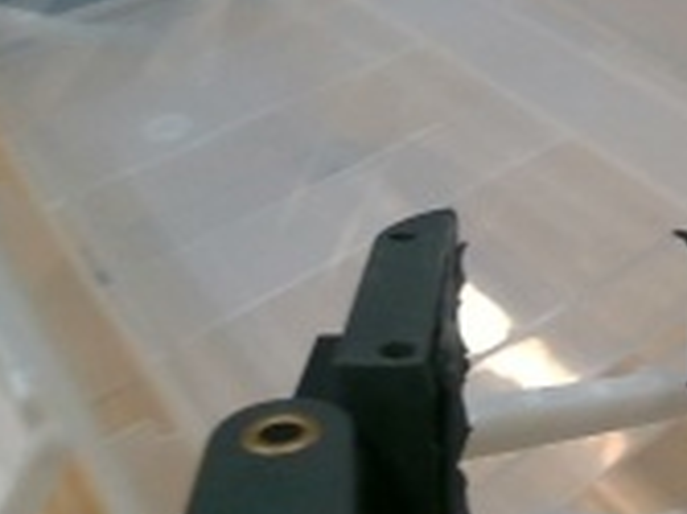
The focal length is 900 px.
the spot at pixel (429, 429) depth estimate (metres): 0.075
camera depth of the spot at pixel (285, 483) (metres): 0.066
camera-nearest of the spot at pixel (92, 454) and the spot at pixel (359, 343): spot at pixel (359, 343)
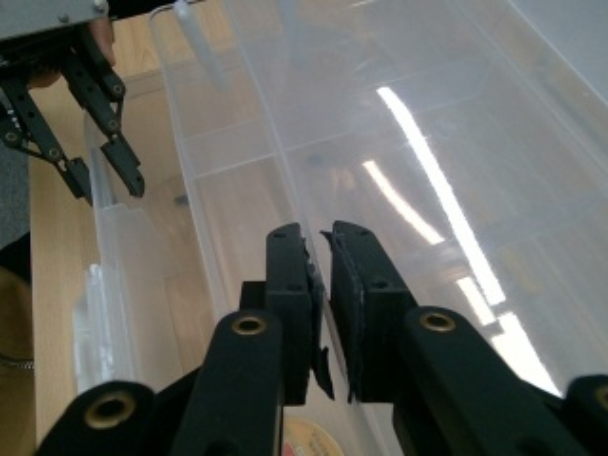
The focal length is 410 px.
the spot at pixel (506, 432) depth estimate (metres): 0.048
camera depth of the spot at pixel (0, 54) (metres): 0.203
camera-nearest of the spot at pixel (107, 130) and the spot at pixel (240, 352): spot at pixel (240, 352)
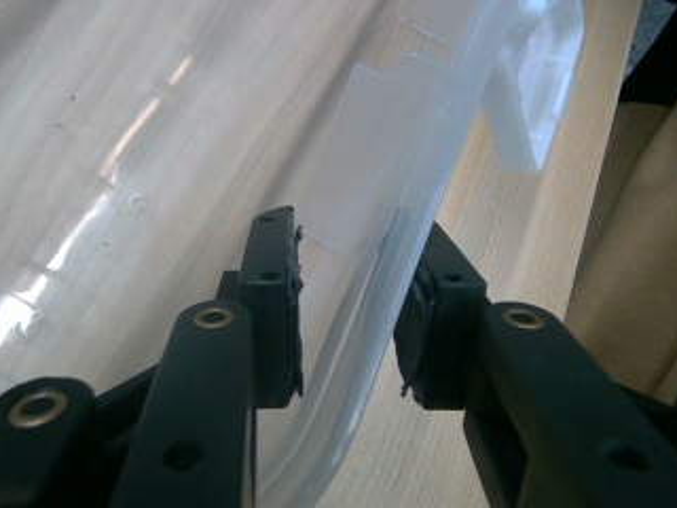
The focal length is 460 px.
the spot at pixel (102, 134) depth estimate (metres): 0.172
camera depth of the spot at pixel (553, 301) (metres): 0.198
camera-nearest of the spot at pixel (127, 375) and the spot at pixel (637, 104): spot at pixel (127, 375)
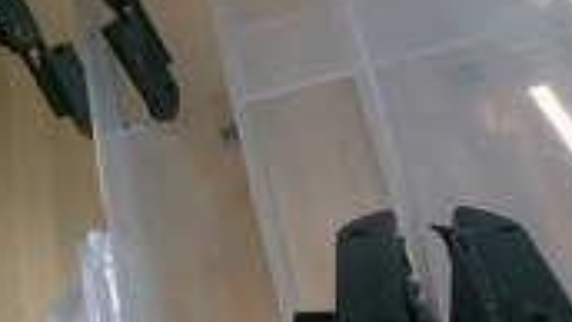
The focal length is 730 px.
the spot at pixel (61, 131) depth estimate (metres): 0.372
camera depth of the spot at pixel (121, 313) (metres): 0.205
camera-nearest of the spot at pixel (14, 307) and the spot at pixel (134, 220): spot at pixel (134, 220)
